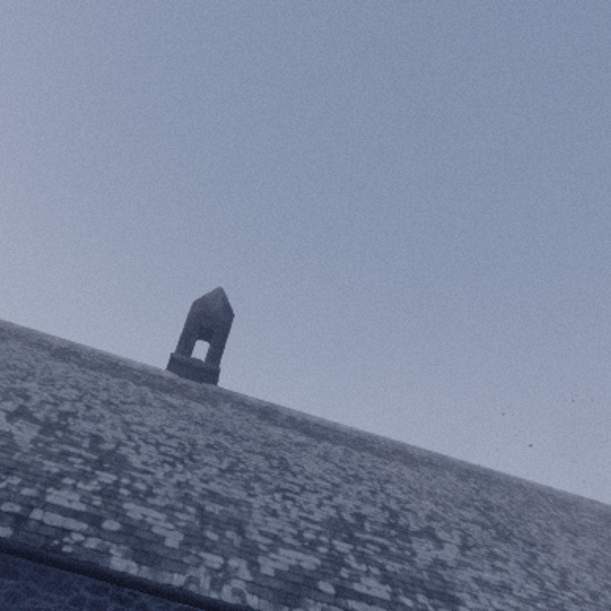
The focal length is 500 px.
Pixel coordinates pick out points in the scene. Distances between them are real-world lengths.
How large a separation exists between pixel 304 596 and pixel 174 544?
2.73 meters

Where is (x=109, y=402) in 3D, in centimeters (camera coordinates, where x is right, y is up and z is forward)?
(-576, -288, 1404)

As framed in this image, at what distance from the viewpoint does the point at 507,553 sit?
13.9m

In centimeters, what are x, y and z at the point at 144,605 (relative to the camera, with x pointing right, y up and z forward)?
(-288, -534, 847)

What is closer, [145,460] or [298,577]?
[298,577]

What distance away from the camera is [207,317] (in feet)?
60.9

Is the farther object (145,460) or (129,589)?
(145,460)

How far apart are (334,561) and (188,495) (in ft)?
11.7

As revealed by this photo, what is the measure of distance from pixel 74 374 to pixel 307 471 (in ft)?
25.3

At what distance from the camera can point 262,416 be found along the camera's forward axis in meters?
17.0

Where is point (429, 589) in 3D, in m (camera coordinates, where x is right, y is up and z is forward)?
(2.63, -6.27, 11.20)

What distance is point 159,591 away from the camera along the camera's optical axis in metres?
8.49

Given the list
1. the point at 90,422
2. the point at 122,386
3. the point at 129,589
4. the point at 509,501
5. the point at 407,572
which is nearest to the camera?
the point at 129,589

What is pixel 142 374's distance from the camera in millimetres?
16552

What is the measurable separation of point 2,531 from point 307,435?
33.2ft

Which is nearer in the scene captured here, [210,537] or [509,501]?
[210,537]

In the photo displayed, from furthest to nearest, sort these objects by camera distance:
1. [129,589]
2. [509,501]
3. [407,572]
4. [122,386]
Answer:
[509,501]
[122,386]
[407,572]
[129,589]

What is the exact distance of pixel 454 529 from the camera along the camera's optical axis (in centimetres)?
1409

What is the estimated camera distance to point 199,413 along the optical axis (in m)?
15.6

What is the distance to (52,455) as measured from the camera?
10703mm

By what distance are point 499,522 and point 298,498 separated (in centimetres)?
663

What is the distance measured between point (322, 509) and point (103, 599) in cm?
592

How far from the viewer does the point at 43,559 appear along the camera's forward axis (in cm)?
817
